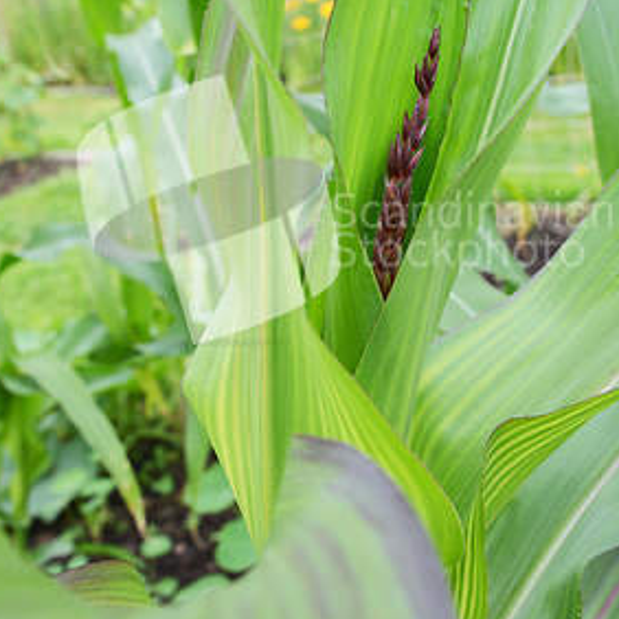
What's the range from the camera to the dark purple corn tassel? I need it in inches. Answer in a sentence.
It's about 14.8 inches away.
